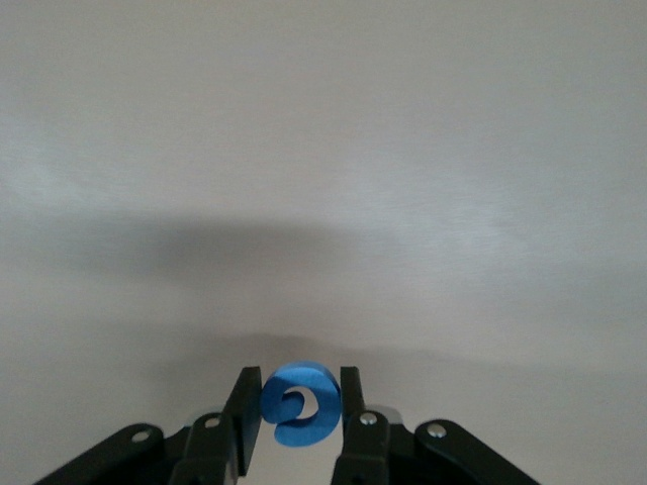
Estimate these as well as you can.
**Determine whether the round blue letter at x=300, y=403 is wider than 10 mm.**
Yes

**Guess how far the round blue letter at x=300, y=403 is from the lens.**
0.150 m

